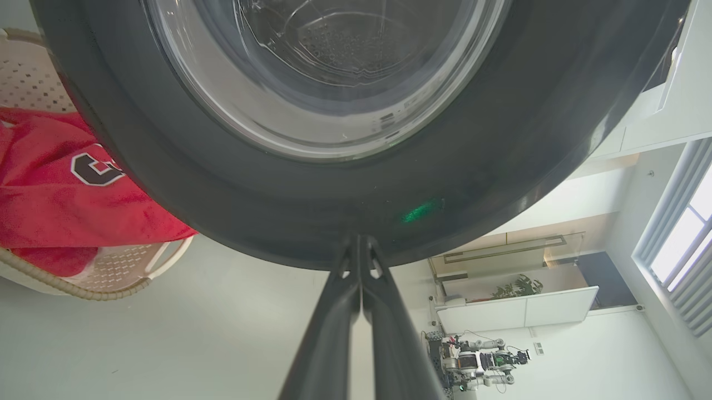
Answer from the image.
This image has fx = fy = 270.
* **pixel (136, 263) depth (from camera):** 30.4 cm
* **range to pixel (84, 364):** 33.2 cm
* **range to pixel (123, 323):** 38.8 cm
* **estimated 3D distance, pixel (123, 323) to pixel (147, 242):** 17.3 cm
